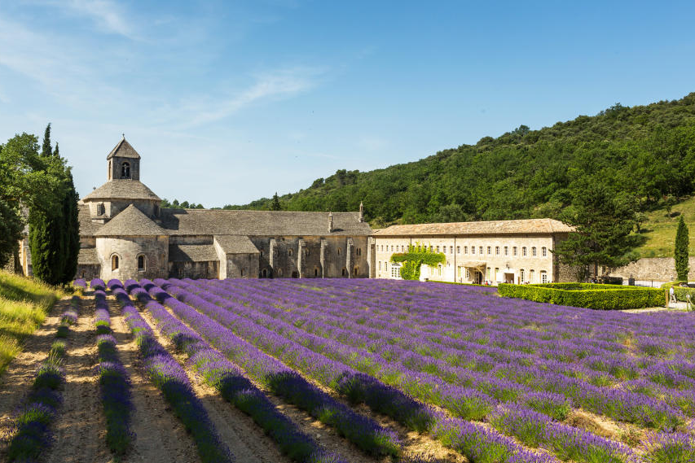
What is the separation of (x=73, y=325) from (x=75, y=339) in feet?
9.37

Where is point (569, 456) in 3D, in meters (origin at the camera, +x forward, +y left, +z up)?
(6.64, -3.21, -3.25)

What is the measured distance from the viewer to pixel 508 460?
20.2 feet

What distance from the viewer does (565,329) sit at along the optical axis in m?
16.0

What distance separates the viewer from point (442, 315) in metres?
19.5

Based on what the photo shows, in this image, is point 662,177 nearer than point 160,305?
No

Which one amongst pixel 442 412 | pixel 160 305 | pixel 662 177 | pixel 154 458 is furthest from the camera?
pixel 662 177

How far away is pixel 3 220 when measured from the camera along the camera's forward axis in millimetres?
16957

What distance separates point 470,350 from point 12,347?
12.3m

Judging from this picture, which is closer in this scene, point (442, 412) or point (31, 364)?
point (442, 412)

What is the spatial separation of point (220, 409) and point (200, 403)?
0.54 m

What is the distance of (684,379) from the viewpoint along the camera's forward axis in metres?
9.81

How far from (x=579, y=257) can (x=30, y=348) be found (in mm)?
31295

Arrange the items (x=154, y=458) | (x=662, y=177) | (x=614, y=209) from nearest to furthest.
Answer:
(x=154, y=458), (x=614, y=209), (x=662, y=177)

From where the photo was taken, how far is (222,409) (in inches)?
351

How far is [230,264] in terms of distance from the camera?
1621 inches

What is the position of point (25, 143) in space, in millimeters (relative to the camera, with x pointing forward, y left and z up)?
(21780, 15235, 4172)

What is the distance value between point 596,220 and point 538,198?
38.1 metres

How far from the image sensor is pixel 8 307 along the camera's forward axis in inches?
634

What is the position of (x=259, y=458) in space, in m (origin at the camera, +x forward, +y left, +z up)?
(6.84, 1.30, -3.35)

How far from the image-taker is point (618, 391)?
880 cm

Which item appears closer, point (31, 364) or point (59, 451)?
point (59, 451)

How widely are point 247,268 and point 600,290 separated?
2875cm
